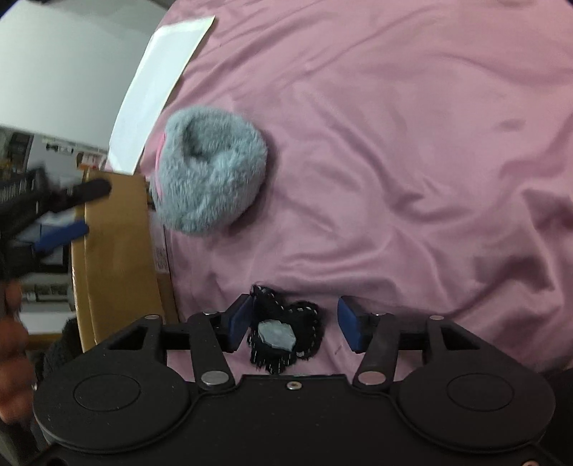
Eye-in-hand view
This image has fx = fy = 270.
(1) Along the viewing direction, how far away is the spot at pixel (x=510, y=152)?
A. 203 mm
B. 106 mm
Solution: B
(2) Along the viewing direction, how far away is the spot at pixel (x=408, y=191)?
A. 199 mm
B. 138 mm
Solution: B
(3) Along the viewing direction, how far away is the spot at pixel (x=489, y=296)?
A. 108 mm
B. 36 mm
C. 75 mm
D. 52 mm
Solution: A
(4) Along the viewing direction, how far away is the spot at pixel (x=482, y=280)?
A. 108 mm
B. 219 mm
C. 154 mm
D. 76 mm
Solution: A
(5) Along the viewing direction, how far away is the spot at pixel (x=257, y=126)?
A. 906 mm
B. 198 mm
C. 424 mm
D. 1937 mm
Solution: B
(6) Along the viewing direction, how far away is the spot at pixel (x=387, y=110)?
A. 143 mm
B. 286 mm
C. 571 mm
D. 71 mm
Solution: A
